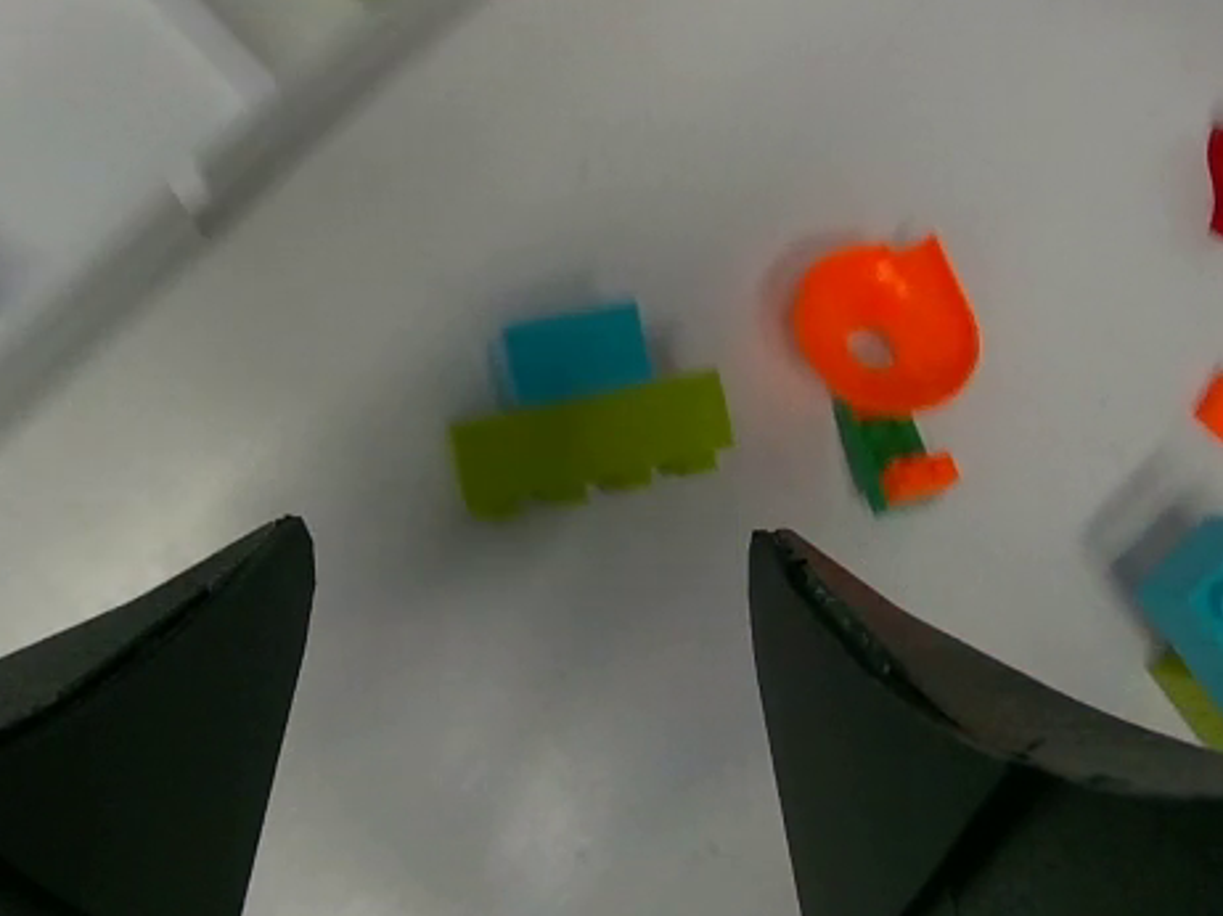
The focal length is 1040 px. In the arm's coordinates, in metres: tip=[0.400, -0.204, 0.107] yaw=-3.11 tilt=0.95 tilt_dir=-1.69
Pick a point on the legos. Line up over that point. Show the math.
Legos: at (594, 416)
Where the gripper would land: (460, 520)
Offset right in the picture ≈ 0.026 m
Offset up in the picture ≈ 0.023 m
Picture right, in the arm's axes = (cos(yaw), sin(yaw)) = (cos(-3.11), sin(-3.11)) = (-1.000, -0.032)
Picture up, in the arm's axes = (-sin(yaw), cos(yaw)) = (0.032, -1.000)
Move = offset right × picture right + offset up × picture up = 0.026 × (-1.000, -0.032) + 0.023 × (0.032, -1.000) = (-0.025, -0.024) m
Goal = tip + move = (0.400, -0.204) + (-0.025, -0.024) = (0.375, -0.228) m
Distance to move = √((-0.025)² + (-0.024)²) = 0.035 m
Lined up before the move (within 0.02 m)? 0.035 ≥ 0.02, so no
